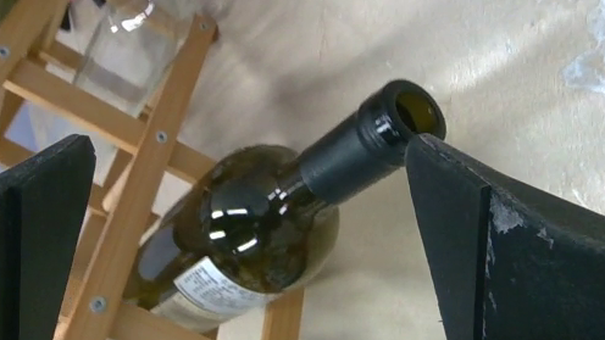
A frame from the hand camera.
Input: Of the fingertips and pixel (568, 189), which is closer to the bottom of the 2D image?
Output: Pixel (568, 189)
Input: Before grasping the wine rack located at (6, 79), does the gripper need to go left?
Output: Yes
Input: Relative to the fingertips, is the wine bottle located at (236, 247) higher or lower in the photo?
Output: Lower
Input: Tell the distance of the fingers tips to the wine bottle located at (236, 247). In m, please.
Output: 0.109 m
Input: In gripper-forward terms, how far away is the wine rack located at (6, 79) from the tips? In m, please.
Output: 0.109 m
